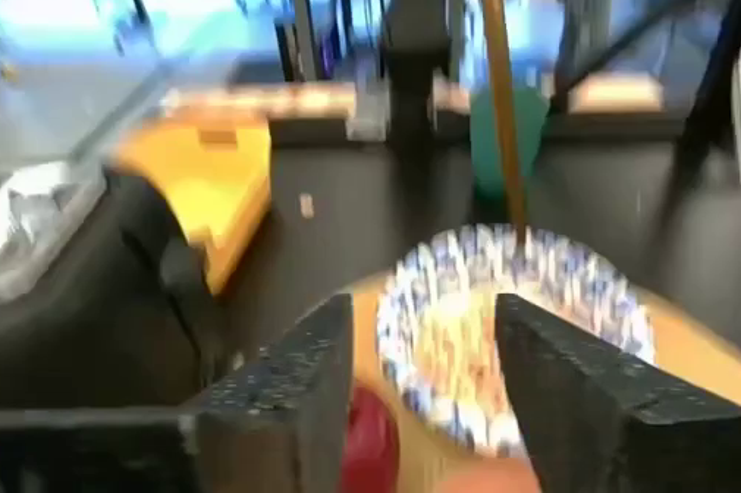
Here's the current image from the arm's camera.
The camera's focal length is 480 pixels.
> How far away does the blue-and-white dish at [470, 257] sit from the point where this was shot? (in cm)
39.0 centimeters.
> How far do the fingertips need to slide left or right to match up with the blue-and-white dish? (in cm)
Probably 6.1 centimeters to the right.
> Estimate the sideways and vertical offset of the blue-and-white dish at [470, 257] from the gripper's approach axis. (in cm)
Go 6.1 centimeters to the right and 9.6 centimeters down.
